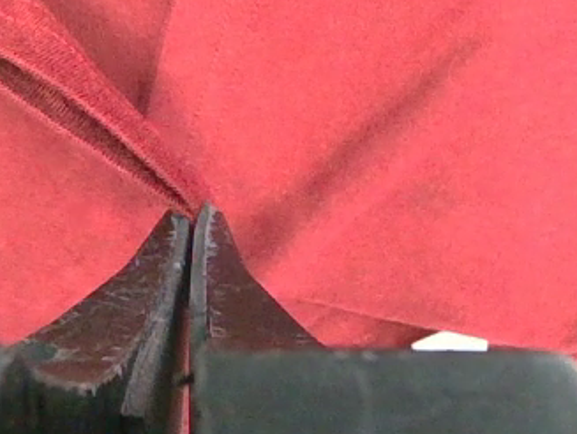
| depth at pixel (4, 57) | 6 inches |
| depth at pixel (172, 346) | 3 inches |
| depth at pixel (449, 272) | 10 inches |
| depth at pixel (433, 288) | 10 inches |
